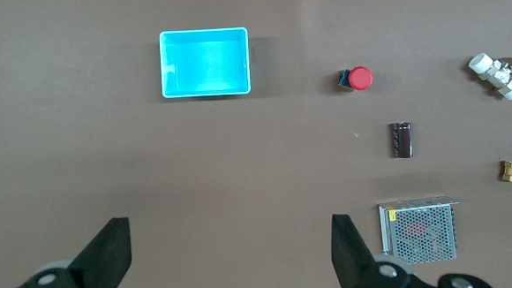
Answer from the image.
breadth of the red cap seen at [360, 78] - 4 cm
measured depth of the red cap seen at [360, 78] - 55 cm
